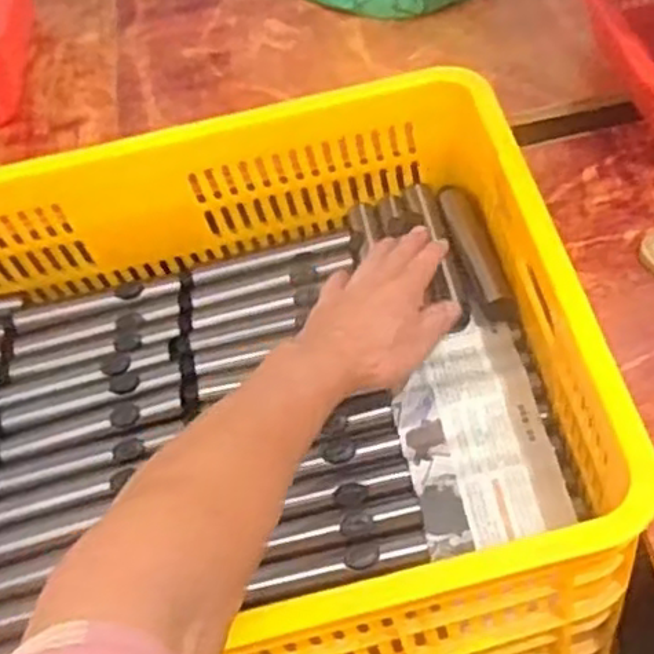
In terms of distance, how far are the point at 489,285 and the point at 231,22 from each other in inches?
16.11

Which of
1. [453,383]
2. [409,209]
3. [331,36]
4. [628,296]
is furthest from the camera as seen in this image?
[331,36]

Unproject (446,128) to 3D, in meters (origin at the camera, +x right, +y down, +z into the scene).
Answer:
(0.099, -0.163, 0.694)

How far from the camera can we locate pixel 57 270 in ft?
2.560

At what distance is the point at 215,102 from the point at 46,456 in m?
0.346

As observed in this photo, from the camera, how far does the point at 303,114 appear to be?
2.260ft

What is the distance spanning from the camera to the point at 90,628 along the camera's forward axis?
31.9 centimetres

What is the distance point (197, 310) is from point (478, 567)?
0.360 m

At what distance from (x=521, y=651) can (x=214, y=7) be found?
26.97 inches

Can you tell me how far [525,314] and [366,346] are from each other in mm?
155

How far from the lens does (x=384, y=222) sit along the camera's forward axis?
2.441 ft

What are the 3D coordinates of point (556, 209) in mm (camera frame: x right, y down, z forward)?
(178, -91, 642)

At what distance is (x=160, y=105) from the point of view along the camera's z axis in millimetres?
812

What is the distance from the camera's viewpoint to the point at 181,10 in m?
0.901

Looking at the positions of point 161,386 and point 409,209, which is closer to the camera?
point 161,386

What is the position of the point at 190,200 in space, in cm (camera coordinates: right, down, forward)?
(-11.2, -10.6, 73.2)

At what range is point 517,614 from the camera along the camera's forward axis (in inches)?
20.02

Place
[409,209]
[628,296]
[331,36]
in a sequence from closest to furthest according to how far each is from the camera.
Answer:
1. [628,296]
2. [409,209]
3. [331,36]

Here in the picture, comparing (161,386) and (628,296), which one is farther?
(161,386)

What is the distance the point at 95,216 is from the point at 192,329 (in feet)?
0.414

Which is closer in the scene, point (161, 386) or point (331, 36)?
point (161, 386)

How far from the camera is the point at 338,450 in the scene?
1.979 ft

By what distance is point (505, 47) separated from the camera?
2.521 feet
